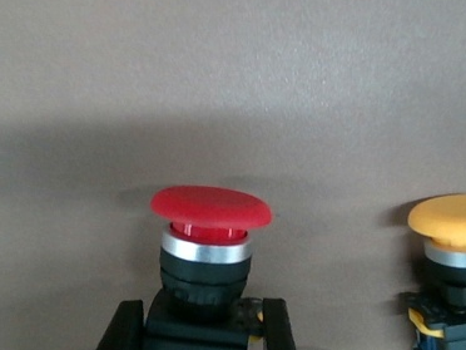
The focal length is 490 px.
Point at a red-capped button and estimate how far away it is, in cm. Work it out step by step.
Pixel: (209, 215)
Endpoints: (159, 214), (271, 214)
Apparent size = 271 − 159 = 112 px
Real size ≈ 3.6 cm
Depth = focal length × real size / apparent size = 490 × 3.6 / 112 = 15.8 cm
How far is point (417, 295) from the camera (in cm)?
18.8
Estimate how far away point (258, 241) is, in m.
0.188
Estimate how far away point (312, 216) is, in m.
0.188
